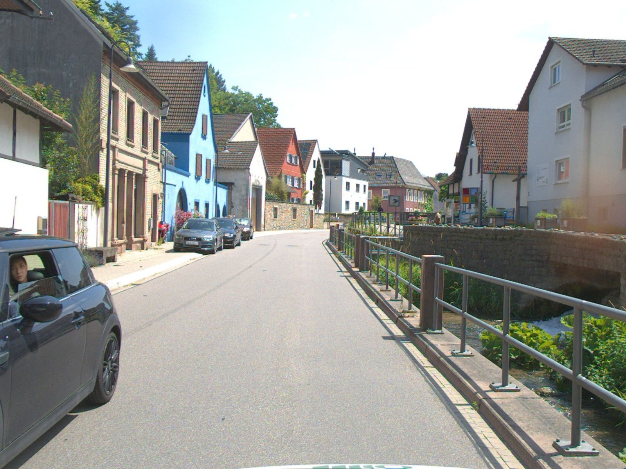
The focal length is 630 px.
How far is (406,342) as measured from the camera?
9215 mm

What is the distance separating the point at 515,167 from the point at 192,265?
102 feet

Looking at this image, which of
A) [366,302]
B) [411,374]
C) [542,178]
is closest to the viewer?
[411,374]

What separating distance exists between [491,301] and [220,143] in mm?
46659

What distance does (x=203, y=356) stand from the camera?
7704 mm

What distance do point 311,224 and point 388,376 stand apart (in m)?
69.8

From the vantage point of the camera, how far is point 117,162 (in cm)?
2363

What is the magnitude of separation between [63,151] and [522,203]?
34659 mm

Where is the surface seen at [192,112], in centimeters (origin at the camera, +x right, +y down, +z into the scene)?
(-803, -774, 4215)

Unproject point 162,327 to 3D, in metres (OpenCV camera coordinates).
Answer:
(-2.28, 1.34, 9.61)

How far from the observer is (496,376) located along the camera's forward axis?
6490 millimetres

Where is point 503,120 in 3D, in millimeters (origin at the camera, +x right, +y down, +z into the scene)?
(14874, -8459, 48990)

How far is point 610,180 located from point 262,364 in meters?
25.8

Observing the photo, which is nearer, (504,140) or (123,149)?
(123,149)

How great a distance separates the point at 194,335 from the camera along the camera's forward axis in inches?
355

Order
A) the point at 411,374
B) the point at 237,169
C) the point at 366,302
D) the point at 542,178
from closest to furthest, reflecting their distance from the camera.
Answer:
the point at 411,374, the point at 366,302, the point at 542,178, the point at 237,169

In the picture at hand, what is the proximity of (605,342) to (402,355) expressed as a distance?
311 cm

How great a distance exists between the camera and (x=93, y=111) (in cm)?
2165

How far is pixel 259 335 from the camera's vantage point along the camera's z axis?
9206 millimetres

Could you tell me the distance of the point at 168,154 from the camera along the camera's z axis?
36.0 meters

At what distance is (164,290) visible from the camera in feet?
47.8

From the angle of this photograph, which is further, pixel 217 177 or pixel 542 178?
pixel 217 177

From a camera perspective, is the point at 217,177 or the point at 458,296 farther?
the point at 217,177
